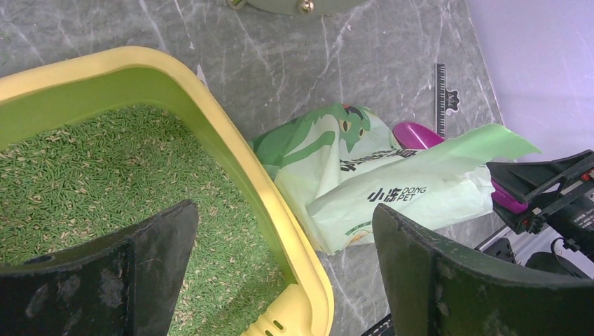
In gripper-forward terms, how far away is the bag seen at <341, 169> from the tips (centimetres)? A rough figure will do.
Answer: 10
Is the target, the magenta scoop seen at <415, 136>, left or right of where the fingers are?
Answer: right
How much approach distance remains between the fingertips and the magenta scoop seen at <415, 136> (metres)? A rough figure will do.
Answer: 0.27
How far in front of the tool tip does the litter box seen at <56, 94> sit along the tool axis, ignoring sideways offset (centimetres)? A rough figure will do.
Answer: 10
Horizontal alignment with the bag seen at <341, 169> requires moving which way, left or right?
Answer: right
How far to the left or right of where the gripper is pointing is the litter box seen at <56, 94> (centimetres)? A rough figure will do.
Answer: 17 left
